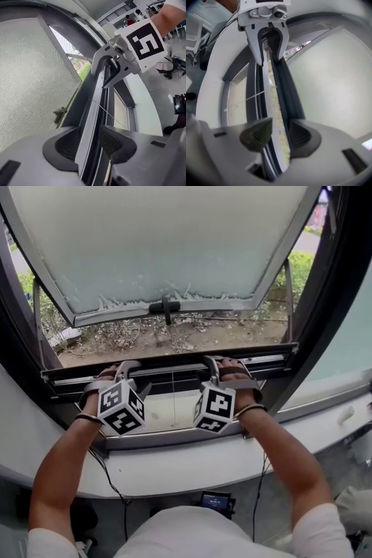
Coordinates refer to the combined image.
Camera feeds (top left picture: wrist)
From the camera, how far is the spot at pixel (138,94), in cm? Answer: About 86.9 centimetres.
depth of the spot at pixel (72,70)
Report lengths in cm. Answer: About 55.5 centimetres.
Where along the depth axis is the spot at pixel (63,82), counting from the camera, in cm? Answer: About 46.2 centimetres.
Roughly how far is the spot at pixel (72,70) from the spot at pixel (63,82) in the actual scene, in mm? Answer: About 164 millimetres.
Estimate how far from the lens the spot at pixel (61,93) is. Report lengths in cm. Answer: About 43.2 centimetres.
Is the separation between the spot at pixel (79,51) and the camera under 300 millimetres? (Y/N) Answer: N.
